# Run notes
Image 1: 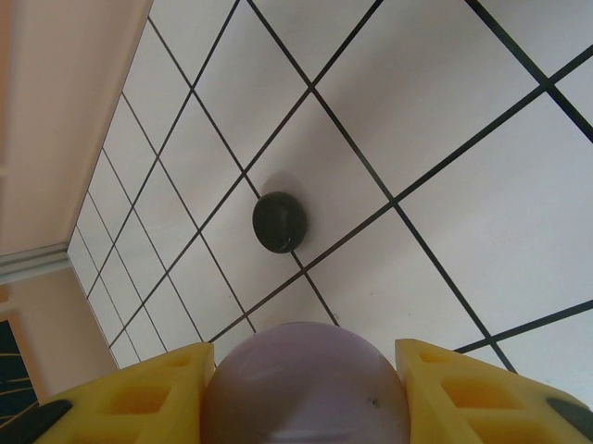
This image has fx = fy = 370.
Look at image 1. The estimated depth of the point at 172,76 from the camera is 35.9 centimetres.
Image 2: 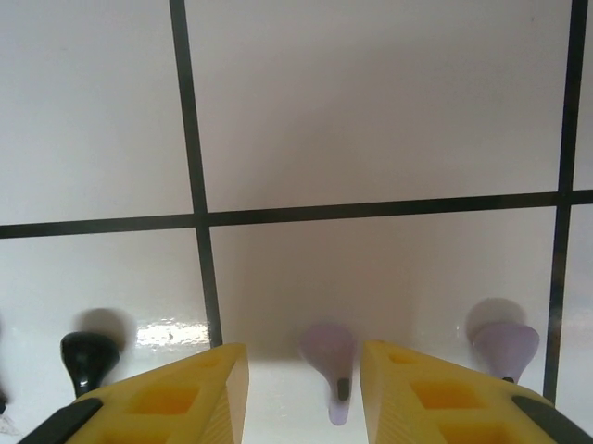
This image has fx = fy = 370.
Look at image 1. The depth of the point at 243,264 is 34.9 centimetres.
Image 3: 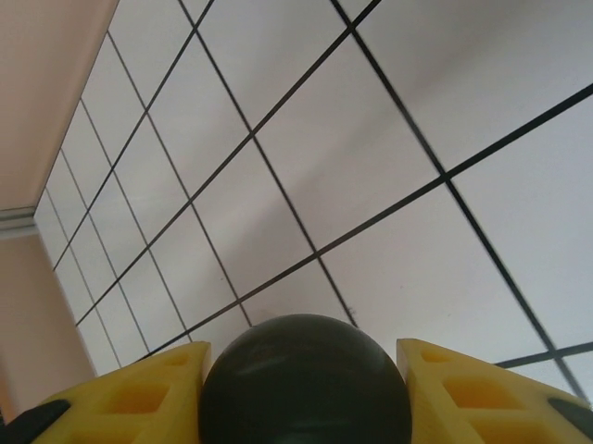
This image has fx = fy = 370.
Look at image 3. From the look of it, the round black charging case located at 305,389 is 7.7 centimetres from the camera.
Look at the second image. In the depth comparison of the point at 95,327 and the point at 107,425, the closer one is the point at 107,425.
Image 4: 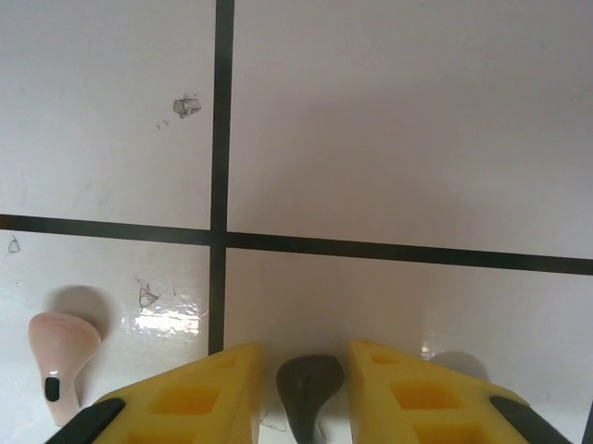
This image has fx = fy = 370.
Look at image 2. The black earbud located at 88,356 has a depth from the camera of 10.3 centimetres.
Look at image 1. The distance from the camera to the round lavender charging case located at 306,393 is 7.8 centimetres.
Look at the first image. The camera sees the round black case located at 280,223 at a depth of 27.9 centimetres.
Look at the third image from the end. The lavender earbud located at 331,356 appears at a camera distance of 10.7 centimetres.
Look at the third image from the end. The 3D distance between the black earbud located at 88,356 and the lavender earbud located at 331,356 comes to 6.9 centimetres.
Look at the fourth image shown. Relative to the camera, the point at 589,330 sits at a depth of 9.0 centimetres.
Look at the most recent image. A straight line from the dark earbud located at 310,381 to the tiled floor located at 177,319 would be 3.7 centimetres long.
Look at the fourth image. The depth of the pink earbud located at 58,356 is 8.6 centimetres.
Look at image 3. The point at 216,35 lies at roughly 27.2 centimetres from the camera.
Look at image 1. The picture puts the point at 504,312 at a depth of 20.6 centimetres.
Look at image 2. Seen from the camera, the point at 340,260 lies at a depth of 10.4 centimetres.
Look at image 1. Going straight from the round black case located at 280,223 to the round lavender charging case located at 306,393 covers 20.5 centimetres.
